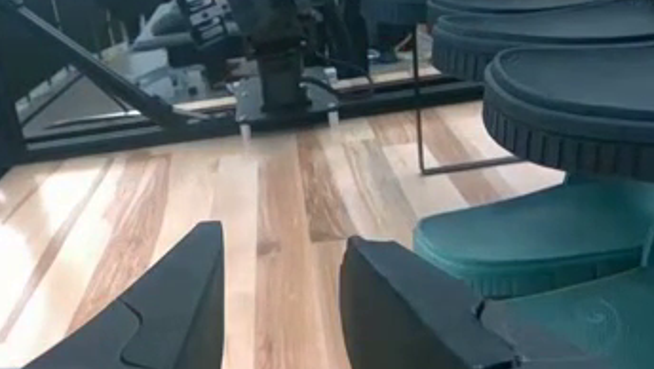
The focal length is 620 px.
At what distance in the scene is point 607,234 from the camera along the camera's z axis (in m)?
0.41

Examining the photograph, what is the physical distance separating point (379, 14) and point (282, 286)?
21.2 centimetres

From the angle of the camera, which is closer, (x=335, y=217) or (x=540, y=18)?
(x=540, y=18)

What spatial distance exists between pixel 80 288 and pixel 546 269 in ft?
1.09

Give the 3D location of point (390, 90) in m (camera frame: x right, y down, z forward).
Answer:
(0.078, -0.122, 0.809)

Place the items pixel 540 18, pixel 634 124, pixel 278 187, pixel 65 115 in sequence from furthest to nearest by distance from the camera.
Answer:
pixel 65 115
pixel 278 187
pixel 540 18
pixel 634 124

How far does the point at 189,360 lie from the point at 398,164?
56.8 cm

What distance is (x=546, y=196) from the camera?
0.46m

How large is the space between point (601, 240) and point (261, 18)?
0.33 metres

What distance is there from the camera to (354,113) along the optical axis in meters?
0.78

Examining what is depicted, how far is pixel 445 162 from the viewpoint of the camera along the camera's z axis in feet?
2.03

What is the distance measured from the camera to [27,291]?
1.542 ft

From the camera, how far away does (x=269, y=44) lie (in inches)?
28.32

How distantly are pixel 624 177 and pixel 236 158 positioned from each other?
0.52 m

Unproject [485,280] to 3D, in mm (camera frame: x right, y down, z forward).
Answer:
(94, 57, 402)

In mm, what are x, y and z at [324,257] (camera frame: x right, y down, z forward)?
(-4, 55, 481)

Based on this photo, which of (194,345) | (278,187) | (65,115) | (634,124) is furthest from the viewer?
(65,115)

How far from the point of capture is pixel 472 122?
0.71 m

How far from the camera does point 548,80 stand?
238mm

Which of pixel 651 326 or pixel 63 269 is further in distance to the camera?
pixel 63 269

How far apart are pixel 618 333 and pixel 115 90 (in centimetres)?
60.5

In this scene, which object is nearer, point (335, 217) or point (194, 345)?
point (194, 345)

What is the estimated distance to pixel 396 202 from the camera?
553 mm
